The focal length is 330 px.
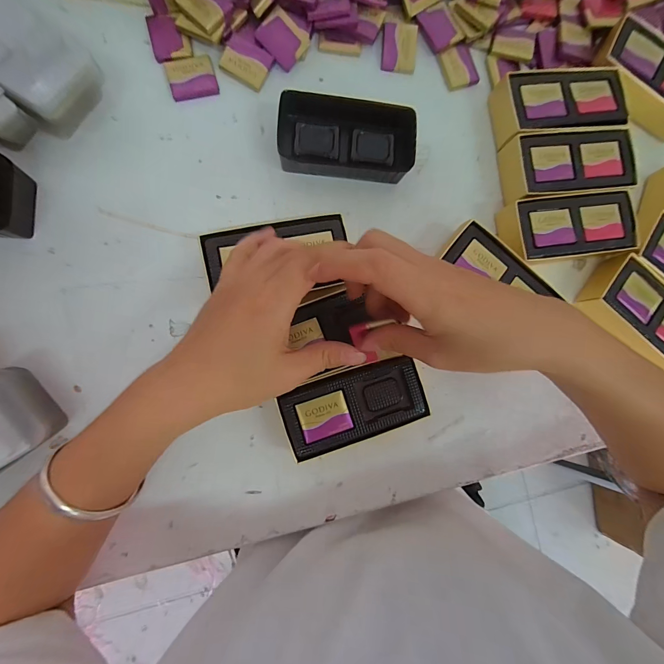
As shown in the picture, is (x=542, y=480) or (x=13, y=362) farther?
(x=542, y=480)

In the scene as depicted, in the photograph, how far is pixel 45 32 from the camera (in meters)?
0.230

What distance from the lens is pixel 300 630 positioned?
191 mm

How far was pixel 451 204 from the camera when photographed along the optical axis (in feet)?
1.018

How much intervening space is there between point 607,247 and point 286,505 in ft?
1.207

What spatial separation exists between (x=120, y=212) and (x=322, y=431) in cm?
24.3

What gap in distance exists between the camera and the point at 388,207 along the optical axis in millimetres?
306

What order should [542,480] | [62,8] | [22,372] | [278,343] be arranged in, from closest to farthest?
1. [278,343]
2. [22,372]
3. [62,8]
4. [542,480]

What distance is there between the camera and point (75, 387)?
0.267 metres

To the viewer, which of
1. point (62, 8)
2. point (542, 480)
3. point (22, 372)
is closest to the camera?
point (22, 372)

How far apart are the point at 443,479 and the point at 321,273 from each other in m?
0.233

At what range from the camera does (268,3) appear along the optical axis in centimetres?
27.8

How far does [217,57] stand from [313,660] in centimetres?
44.1

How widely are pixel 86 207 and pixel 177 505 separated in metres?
0.253

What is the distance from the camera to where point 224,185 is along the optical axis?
289 millimetres

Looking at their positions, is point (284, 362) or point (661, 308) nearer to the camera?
point (284, 362)

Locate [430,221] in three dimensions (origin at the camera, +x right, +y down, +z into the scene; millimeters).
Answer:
(91, -102, 308)

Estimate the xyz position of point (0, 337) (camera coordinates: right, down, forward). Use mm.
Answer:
(-260, 5, 261)

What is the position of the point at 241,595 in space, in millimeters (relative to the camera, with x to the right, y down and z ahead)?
(-60, 175, 220)

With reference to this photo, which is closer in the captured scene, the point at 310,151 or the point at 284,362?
the point at 284,362

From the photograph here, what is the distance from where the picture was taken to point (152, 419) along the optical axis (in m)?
0.182

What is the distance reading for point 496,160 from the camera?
1.045 feet

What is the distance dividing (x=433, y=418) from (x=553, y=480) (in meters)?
1.041
